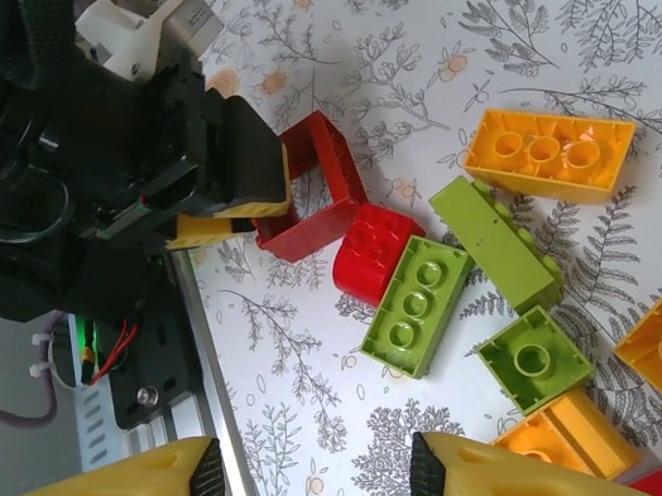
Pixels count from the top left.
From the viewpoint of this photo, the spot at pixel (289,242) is 276 millimetres away.
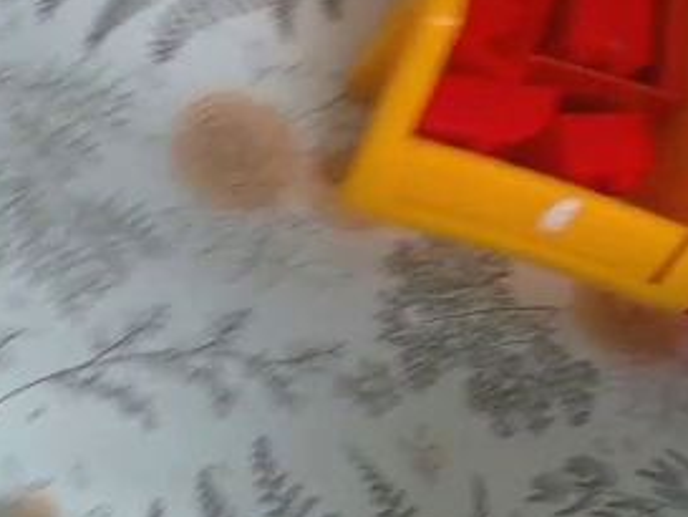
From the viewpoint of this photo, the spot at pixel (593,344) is 346 millimetres away.
